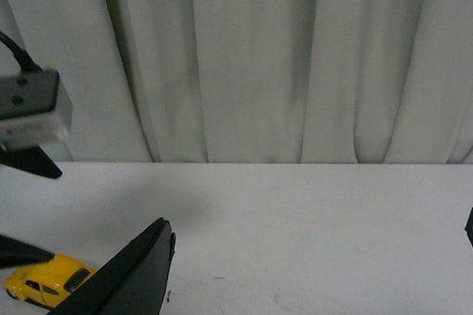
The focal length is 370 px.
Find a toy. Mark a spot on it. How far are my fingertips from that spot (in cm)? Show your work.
Where the fingertips would meet: pixel (303, 221), depth ≈ 10.0 cm
Toy: pixel (43, 283), depth ≈ 35.2 cm
Forward = object depth − fingertip depth = 35.2 − 10.0 = 25.2 cm
Right of the fingertips ≈ -23.1 cm
Down from the fingertips ≈ 11.8 cm
Total distance = √(forward² + right² + down²) = √(25.2² + (-23.1)² + 11.8²) = 36.2 cm
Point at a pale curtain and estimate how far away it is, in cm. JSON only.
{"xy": [284, 33], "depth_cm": 46.1}
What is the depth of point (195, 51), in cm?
49.0
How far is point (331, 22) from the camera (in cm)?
44.1
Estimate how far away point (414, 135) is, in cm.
54.3
